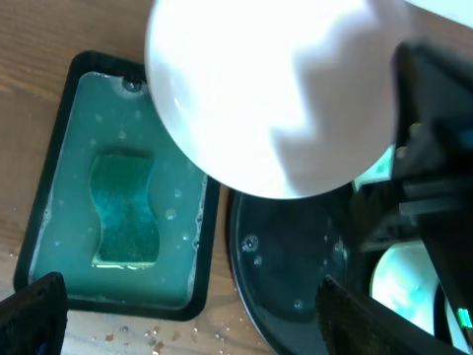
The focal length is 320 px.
Q1. How far do the arm's fingertips sit from the green sponge at (123,209)? Use centimetres. Round it. Reply in plain English.
A1. From the end effector fingertips to the green sponge at (123,209) it is 26 cm.

